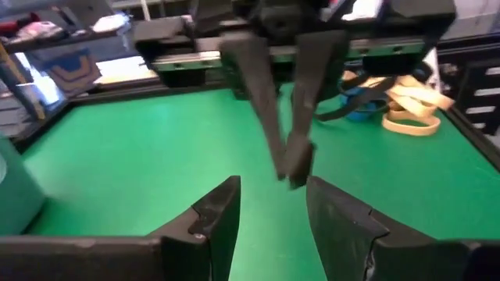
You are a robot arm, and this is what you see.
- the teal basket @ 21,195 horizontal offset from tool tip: left: 289mm
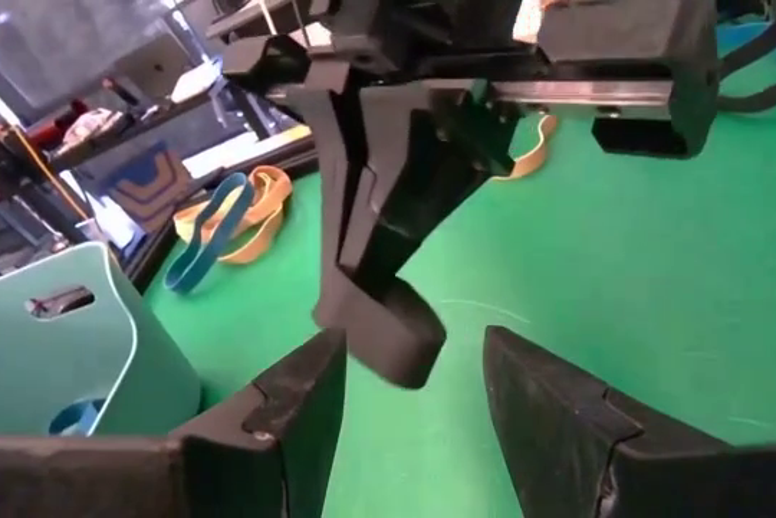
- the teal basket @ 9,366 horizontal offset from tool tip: left: 282mm
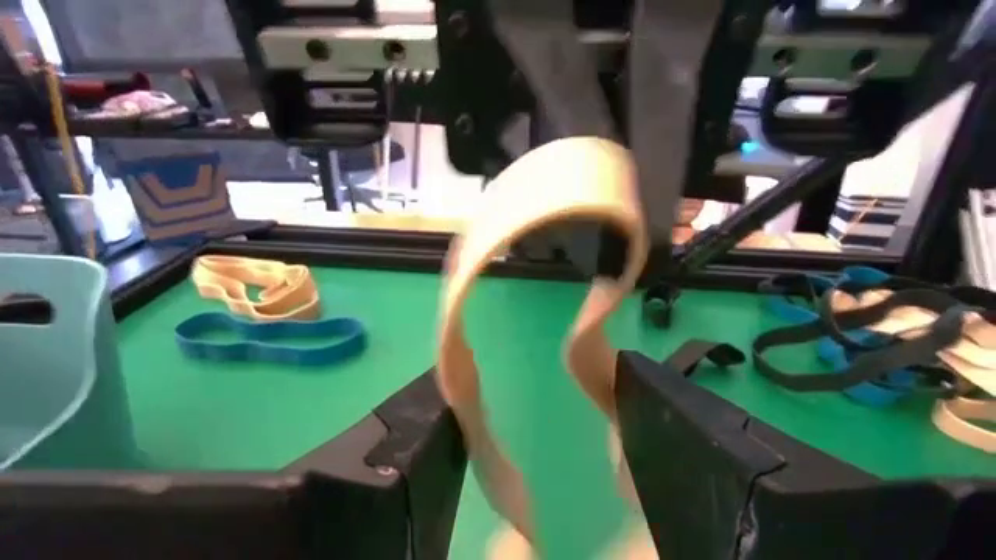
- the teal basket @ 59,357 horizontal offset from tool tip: left: 255mm
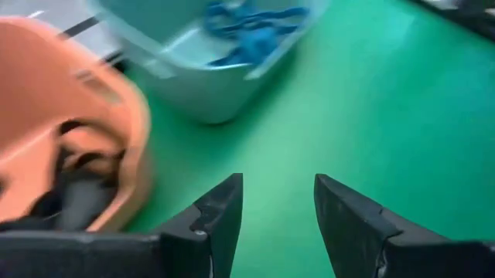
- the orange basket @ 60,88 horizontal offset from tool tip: left: 200mm
